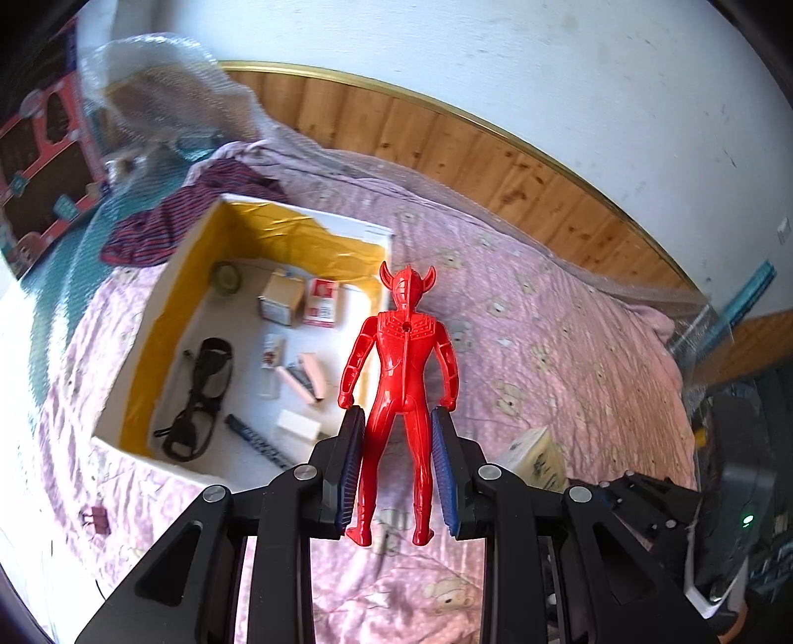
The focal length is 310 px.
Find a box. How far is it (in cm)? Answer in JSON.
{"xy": [279, 300], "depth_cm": 33.6}
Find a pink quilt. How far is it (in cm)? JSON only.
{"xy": [549, 351], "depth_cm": 51.0}
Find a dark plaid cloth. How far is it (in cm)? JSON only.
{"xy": [147, 238], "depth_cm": 33.1}
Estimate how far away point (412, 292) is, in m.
0.12
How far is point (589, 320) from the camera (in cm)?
62.2
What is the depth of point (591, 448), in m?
0.42
